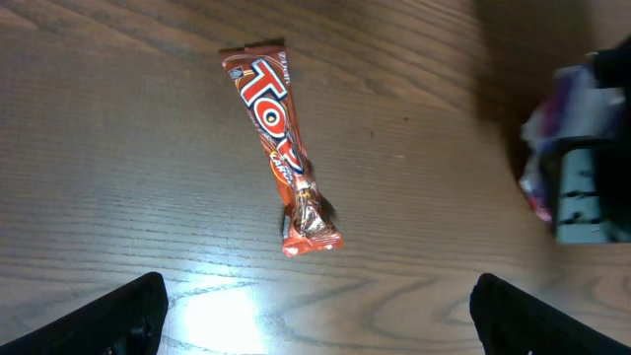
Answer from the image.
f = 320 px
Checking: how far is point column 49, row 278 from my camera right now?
238 mm.
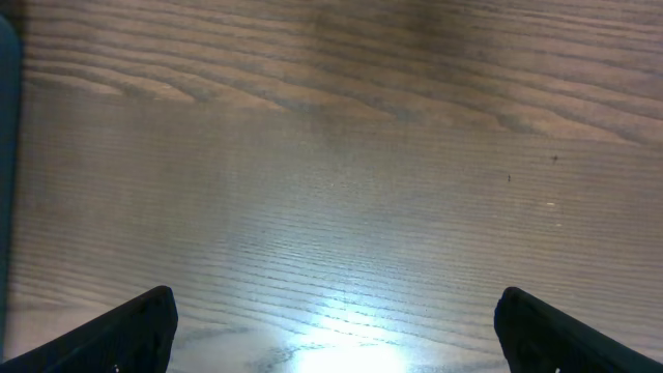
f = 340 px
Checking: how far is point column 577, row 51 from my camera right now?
255 mm.
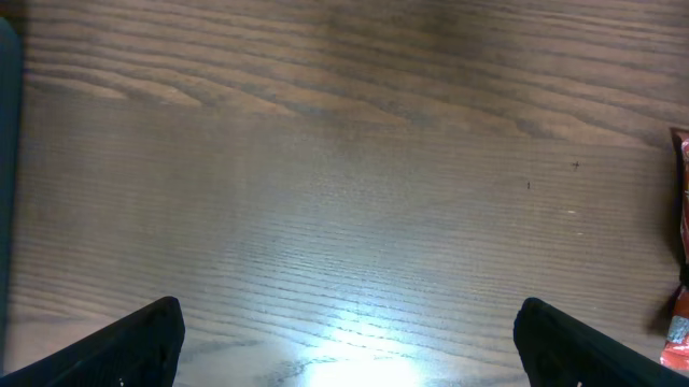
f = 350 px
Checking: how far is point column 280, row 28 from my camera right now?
266 mm.
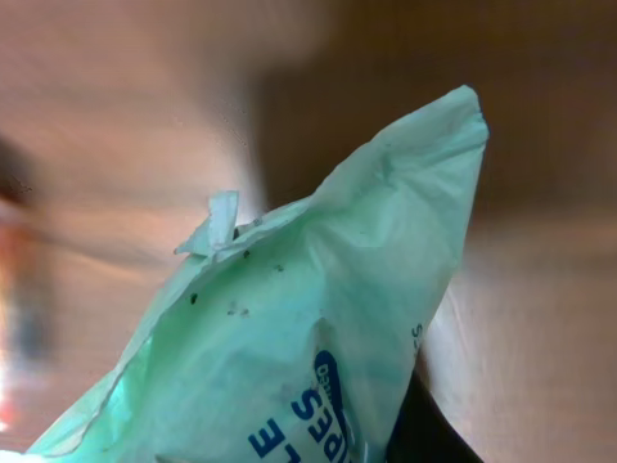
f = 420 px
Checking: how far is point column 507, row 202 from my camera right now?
96 mm.
